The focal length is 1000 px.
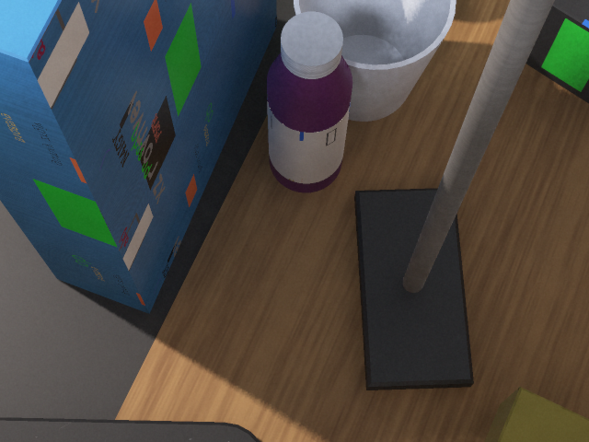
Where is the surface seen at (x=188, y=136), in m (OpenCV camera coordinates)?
(-0.056, -0.044, 0.526)

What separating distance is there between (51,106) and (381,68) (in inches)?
9.58

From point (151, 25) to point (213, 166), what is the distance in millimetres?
213

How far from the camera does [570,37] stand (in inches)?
23.21

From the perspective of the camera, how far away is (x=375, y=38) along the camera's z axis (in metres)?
0.642

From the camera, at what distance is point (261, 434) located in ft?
1.832

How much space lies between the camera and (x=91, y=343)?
22.71 inches

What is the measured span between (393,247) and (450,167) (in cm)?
17.3

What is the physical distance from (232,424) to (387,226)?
5.70 inches

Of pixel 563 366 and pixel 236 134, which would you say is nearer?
pixel 563 366

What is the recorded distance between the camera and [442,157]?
2.027ft

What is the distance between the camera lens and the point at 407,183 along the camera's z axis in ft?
2.006

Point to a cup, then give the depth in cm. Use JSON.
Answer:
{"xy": [385, 43], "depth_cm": 64.0}

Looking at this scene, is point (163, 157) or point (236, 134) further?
point (236, 134)

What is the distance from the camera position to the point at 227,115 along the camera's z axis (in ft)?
1.972

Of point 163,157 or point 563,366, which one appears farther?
point 563,366

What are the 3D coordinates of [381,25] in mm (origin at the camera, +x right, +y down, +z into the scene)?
(55, -123, 631)

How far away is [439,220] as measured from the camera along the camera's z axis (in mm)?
462

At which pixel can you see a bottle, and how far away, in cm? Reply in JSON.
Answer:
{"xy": [308, 103], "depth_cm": 50.6}
